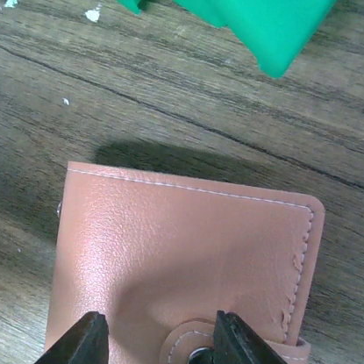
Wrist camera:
[request] How deep is the card holder seen at (175,255) relative to the fingertips, in the gripper's pointing direction in centimeters?
[reply] 1.1 cm
[request] need to line up on the card holder seen at (175,255), how much each way
Give it in centimeters.
[reply] right: 0.4 cm; up: 1.9 cm
